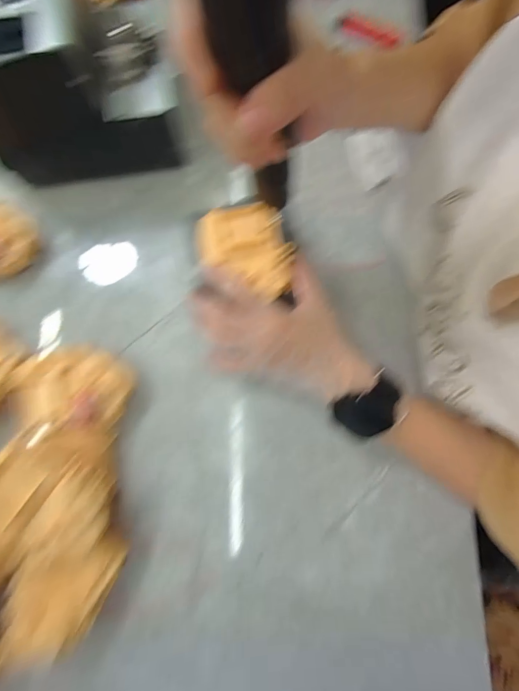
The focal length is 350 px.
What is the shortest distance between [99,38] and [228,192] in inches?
6.49

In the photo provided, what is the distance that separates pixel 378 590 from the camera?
1.069ft

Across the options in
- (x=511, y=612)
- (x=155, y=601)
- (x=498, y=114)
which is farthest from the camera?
(x=511, y=612)

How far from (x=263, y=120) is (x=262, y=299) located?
5.71 inches

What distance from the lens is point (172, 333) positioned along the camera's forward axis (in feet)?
1.172

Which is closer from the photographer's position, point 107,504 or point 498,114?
point 498,114

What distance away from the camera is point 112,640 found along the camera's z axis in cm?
31.0

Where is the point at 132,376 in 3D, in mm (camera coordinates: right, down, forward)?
(-119, 28, 331)

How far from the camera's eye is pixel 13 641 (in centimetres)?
28.6

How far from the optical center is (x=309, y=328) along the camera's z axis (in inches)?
11.79

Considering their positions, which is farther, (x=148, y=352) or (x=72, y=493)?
(x=148, y=352)

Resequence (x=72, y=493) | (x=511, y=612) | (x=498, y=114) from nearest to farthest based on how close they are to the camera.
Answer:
1. (x=498, y=114)
2. (x=72, y=493)
3. (x=511, y=612)

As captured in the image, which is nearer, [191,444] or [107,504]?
[107,504]

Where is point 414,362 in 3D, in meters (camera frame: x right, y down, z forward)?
(0.155, 0.017, 0.356)

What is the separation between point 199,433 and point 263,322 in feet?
0.430

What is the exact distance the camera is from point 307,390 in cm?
33.2

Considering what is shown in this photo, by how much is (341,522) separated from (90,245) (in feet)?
1.202

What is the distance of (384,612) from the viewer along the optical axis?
323 millimetres

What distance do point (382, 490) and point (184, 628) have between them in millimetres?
214

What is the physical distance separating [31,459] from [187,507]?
136mm

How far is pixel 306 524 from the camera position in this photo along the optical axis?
0.333 metres

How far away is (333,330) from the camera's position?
310 millimetres

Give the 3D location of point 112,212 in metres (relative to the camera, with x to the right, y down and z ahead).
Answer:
(-0.156, -0.142, 0.371)
